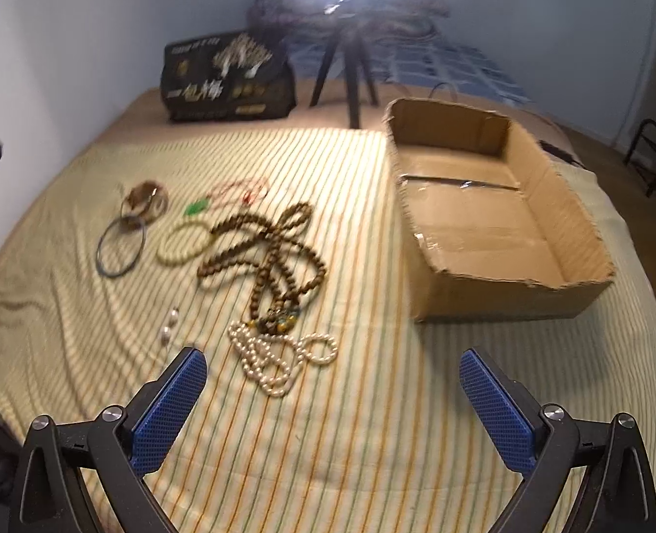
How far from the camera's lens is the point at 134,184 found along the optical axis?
1.104 ft

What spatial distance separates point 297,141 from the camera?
0.370 m

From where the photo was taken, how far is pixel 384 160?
13.35 inches

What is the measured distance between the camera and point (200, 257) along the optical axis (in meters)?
0.255

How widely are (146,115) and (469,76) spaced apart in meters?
0.858

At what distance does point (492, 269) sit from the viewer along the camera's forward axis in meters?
0.229

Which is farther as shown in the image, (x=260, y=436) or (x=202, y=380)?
(x=260, y=436)

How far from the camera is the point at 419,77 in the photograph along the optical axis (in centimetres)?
63.0

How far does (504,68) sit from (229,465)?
1.919m

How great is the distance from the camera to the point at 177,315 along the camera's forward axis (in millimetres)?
217

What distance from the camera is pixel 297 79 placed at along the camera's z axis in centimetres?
57.3

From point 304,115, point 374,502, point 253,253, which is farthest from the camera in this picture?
point 304,115

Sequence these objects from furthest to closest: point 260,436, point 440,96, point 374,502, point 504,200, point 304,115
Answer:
point 440,96, point 304,115, point 504,200, point 260,436, point 374,502

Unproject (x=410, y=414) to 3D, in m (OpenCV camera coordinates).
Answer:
(0.052, 0.094, 0.171)

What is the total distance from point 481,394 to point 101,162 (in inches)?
22.73

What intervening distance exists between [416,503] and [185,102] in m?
0.590

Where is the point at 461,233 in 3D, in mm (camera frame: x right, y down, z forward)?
(122, -30, 256)

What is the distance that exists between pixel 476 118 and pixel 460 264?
0.714 feet

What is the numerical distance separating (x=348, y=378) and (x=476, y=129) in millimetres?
338

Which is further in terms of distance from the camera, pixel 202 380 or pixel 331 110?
pixel 331 110

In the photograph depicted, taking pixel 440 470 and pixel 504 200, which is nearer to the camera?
pixel 440 470

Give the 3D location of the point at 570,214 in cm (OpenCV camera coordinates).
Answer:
(22.9, -4.8, 21.4)

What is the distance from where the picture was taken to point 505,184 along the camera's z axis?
0.992 feet
